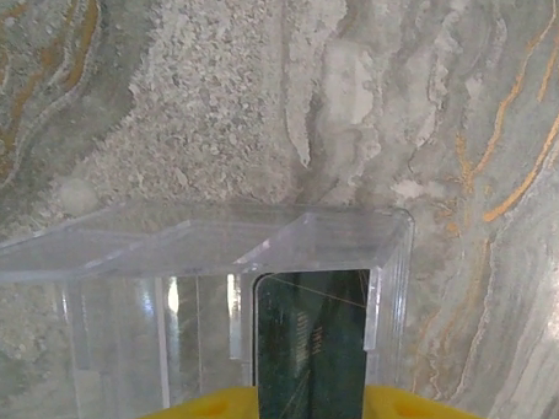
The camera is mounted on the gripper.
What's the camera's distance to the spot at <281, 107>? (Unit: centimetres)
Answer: 15 cm
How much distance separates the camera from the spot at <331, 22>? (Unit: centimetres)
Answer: 14 cm
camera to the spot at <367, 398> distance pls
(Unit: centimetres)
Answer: 8 cm
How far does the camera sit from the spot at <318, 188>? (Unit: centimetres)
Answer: 15 cm
